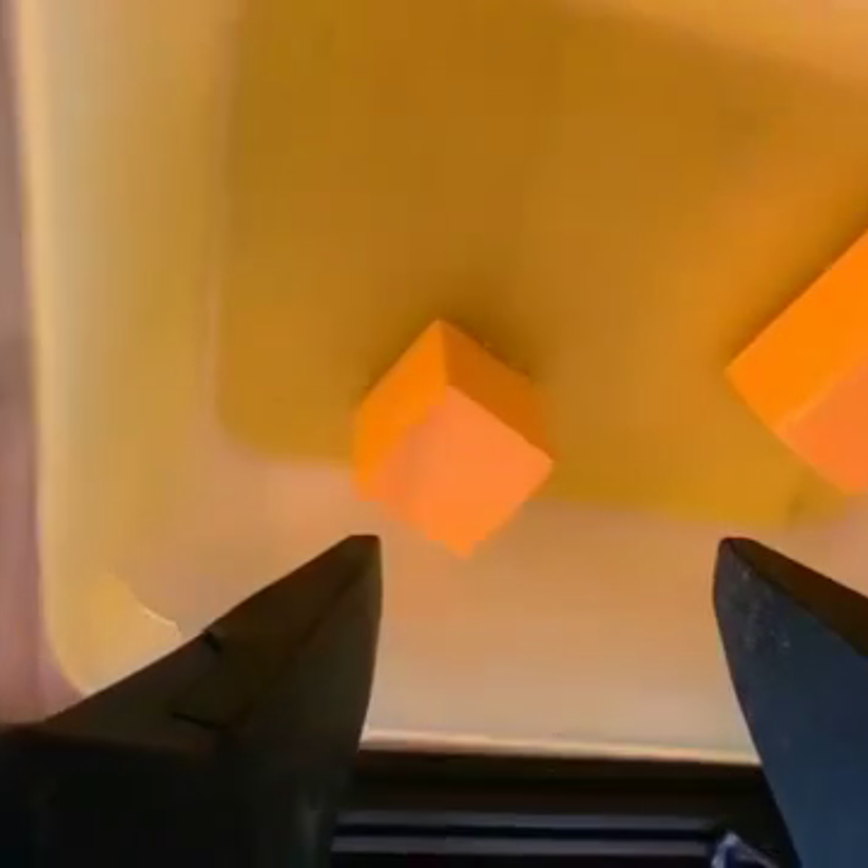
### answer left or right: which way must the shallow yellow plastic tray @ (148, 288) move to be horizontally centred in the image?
right

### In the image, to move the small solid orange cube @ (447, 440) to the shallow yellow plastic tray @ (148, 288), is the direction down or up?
up

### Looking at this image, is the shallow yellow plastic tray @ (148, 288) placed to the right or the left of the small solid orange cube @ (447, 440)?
left

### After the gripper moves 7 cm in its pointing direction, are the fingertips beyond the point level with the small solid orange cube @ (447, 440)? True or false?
true

